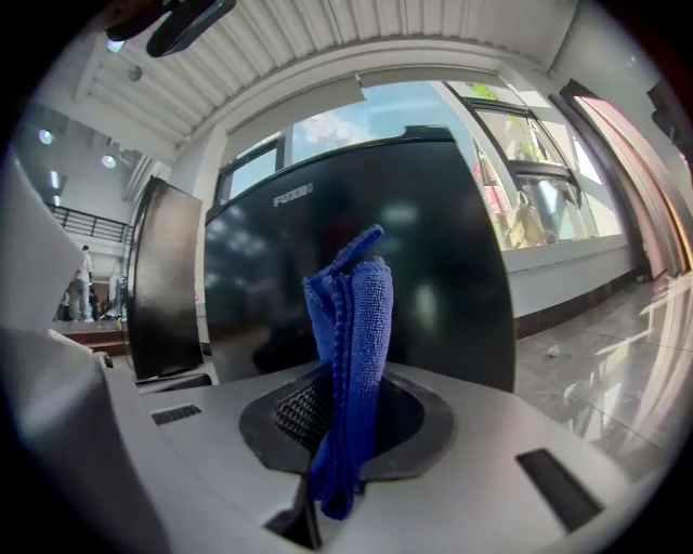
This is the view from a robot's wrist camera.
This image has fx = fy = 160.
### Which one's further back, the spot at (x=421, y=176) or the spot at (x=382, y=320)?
The spot at (x=421, y=176).

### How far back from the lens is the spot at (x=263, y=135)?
Around 122.8 centimetres.

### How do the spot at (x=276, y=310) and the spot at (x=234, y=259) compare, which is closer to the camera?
The spot at (x=276, y=310).

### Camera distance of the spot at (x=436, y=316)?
Around 13.2 centimetres.

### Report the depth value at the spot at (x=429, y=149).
Around 13.9 centimetres.

